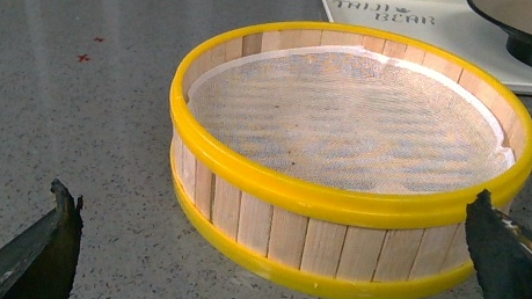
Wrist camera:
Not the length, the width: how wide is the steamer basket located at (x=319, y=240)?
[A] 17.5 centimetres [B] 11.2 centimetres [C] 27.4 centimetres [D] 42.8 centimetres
[A] 17.5 centimetres
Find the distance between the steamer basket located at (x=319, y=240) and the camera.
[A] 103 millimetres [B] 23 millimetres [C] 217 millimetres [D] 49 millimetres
[C] 217 millimetres
